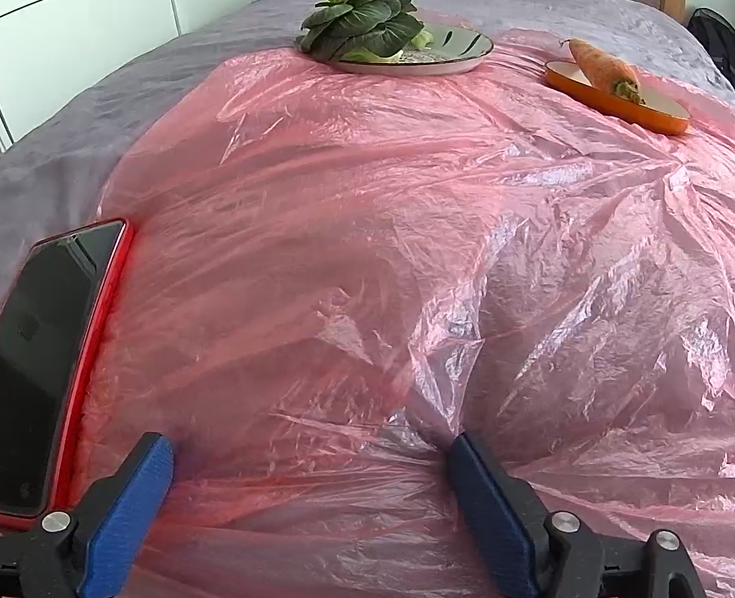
Question: quick check: point 63,330 or point 618,194 closer to cam?
Answer: point 63,330

Question: Depth to point 574,217, please.
Answer: approximately 169 mm

Question: Determine the distance from point 617,386 to point 618,194.
Answer: approximately 136 mm

Question: Compared with point 617,386, is point 211,588 closer to the camera? (Y/N)
Answer: Y

Question: How far off is point 236,316 from whoever took this picture?
Answer: approximately 135 mm

